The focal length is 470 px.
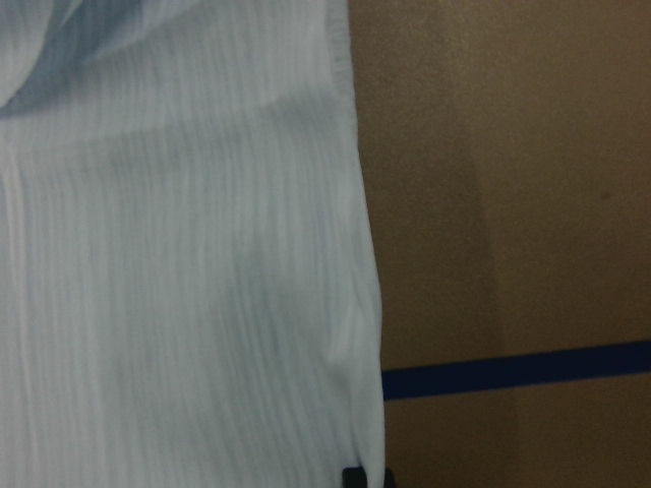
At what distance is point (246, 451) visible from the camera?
0.156m

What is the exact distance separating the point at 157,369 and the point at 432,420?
0.093 meters

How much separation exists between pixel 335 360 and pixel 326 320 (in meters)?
0.013

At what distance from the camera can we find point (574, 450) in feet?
0.483

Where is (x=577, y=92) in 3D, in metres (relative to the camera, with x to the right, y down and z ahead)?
(0.082, -0.050, 0.154)

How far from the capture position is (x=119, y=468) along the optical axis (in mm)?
158

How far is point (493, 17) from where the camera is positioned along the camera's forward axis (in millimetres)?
159

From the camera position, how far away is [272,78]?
0.527 ft

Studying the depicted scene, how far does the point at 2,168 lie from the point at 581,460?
0.731 ft

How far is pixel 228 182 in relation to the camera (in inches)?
6.36

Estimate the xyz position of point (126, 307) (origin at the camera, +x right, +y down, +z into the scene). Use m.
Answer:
(-0.069, 0.022, 0.163)

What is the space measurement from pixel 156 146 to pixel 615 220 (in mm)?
156

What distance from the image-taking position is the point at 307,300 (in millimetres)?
155

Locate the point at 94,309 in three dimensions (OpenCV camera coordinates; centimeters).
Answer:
(-8.1, 2.3, 16.4)

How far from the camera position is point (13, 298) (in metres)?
0.167

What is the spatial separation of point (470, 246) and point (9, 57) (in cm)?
18.2

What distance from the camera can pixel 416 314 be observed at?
15.5cm

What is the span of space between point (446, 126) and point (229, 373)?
11.0 cm
